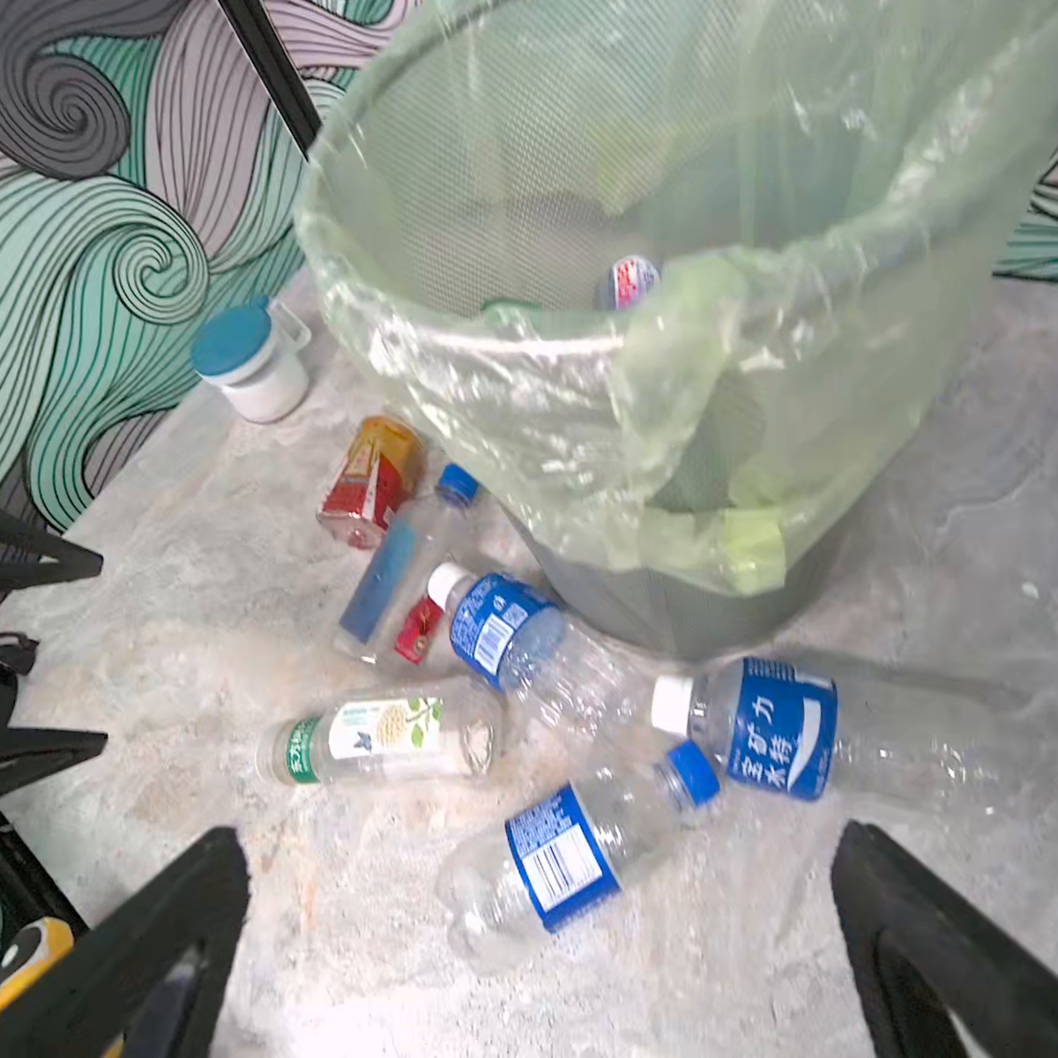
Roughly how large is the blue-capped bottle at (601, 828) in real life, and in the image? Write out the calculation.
True size ≈ 17.4 cm
Opposite edges: (448, 932), (706, 758)
Apparent size = sqrt((706 - 448)^2 + (932 - 758)^2) = 311 px
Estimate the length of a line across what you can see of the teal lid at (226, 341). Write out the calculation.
True size ≈ 8.5 cm
Opposite edges: (192, 354), (271, 325)
Apparent size = sqrt((271 - 192)^2 + (354 - 325)^2) = 84 px
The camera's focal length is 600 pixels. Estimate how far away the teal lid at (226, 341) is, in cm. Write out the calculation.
Depth = focal length * true size / apparent size = 600 * 8.5 / 84 = 60.7 cm
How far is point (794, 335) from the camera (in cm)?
13.2
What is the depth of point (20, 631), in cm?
56.3
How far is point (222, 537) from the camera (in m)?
0.560
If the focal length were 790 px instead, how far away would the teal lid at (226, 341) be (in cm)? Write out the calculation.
Depth = focal length * true size / apparent size = 790 * 8.5 / 84 = 79.9 cm
